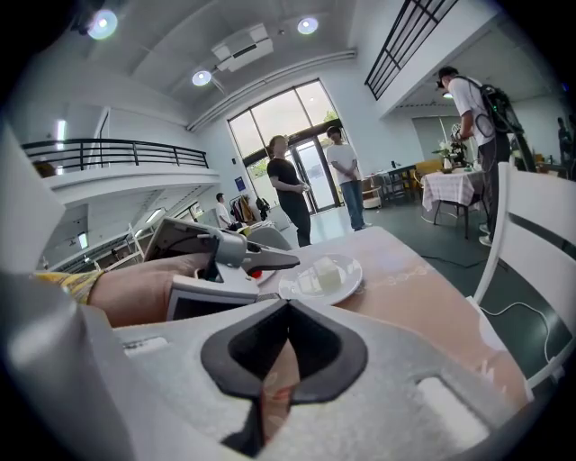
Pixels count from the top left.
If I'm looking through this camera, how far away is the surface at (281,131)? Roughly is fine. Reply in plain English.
Maybe 3.6 meters.

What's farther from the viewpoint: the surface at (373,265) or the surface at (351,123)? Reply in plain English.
The surface at (351,123) is farther.

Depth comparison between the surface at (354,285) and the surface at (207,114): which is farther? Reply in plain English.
The surface at (207,114) is the farther one.

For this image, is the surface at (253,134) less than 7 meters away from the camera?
yes

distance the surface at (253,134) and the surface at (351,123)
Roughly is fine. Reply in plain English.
Looks like 2.9 meters.

